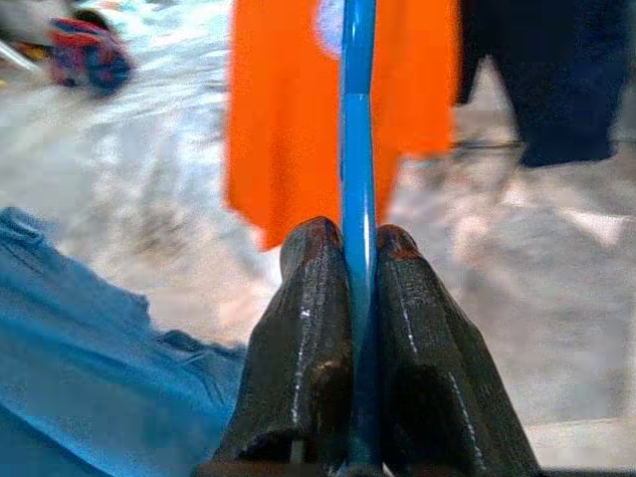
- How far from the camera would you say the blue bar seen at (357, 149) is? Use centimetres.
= 9.5
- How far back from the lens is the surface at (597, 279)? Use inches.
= 31.2
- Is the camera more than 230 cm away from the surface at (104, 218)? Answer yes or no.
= No.
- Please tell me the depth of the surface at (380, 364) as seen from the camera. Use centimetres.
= 6.6
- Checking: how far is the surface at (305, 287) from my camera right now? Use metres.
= 0.068
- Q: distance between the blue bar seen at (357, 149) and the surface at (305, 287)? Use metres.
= 0.042
